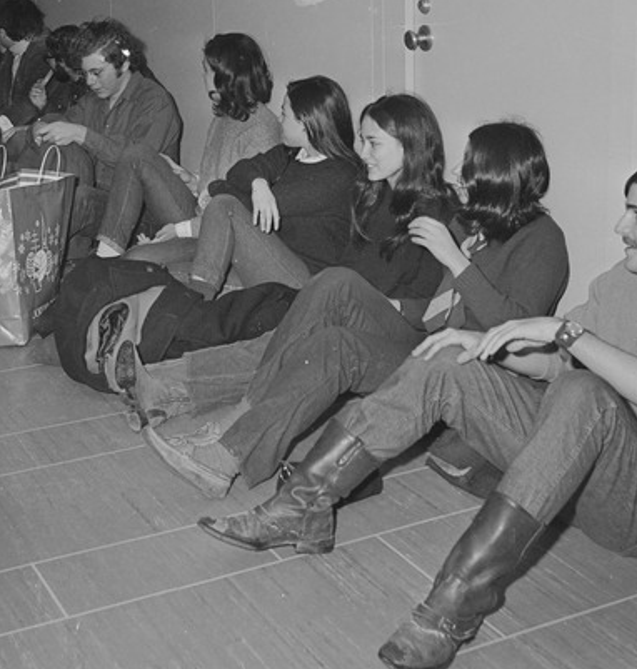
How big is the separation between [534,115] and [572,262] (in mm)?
289

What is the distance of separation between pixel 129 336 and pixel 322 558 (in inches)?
35.9

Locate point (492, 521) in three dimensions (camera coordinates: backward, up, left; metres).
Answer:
(-2.02, -0.29, -0.28)

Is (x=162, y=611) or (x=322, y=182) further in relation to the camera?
(x=322, y=182)

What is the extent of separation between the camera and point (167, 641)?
2.12 meters

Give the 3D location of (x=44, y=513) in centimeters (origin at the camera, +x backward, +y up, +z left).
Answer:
(-253, -36, 55)

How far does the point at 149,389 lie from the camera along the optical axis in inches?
113

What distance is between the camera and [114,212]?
11.7 ft

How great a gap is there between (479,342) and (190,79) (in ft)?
6.31

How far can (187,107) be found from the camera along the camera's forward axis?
381cm

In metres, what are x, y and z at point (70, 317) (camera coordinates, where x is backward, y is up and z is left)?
(-3.09, 0.04, 0.62)

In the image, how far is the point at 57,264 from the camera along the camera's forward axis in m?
3.43

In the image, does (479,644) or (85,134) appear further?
(85,134)

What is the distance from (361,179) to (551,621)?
3.36 feet

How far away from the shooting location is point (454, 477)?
2522 mm

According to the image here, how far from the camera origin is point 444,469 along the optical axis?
99.9 inches

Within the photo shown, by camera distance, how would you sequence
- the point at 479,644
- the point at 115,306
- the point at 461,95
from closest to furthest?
the point at 479,644 → the point at 461,95 → the point at 115,306

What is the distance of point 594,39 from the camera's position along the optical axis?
2199 mm

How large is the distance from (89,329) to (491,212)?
118 centimetres

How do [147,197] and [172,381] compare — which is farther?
[147,197]

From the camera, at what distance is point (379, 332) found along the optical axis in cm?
247

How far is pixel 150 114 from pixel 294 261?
1010mm

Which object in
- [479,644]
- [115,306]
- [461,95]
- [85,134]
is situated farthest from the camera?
[85,134]
